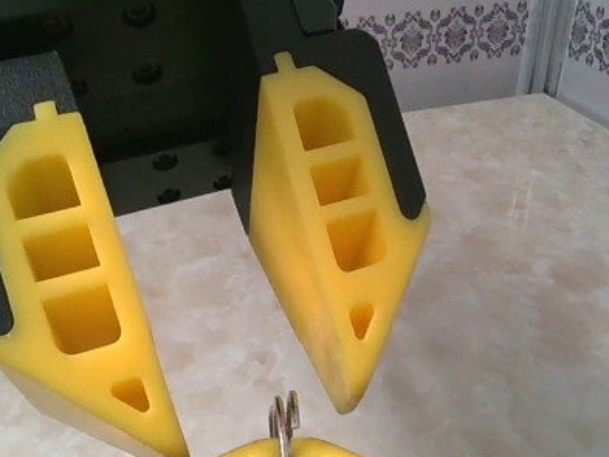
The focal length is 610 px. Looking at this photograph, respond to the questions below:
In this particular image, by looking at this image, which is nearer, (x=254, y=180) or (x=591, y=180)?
(x=254, y=180)

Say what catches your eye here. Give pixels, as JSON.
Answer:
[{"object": "small split ring", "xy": [285, 419]}]

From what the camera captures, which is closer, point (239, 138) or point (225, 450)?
point (239, 138)

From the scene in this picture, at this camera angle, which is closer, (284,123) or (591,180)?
(284,123)

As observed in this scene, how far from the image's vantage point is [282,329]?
420 millimetres

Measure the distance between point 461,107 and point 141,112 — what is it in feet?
2.19

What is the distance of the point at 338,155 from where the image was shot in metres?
0.12

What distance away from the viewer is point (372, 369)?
0.11 metres

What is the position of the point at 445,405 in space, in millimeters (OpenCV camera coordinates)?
(83, 104, 358)

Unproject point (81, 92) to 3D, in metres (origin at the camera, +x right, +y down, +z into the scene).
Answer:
(-0.048, -0.029, 0.130)

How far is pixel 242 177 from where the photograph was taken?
0.499 ft

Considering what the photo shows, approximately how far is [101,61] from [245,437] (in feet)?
0.87

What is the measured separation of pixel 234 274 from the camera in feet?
1.56

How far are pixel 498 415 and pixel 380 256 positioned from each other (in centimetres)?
27.3

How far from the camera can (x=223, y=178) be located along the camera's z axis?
168 millimetres

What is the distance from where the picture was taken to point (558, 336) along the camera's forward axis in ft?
1.33

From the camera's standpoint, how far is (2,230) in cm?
9.8

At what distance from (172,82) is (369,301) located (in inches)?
2.68
